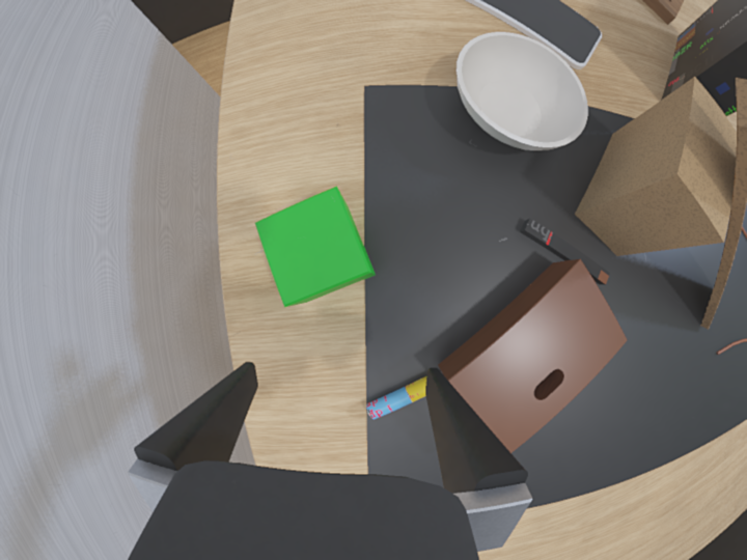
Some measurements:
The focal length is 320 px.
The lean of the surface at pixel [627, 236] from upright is 0 deg.
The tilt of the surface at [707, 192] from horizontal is 0 deg.
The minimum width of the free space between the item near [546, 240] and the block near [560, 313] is 0.5 centimetres.
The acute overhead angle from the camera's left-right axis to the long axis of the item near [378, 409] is 27 deg.
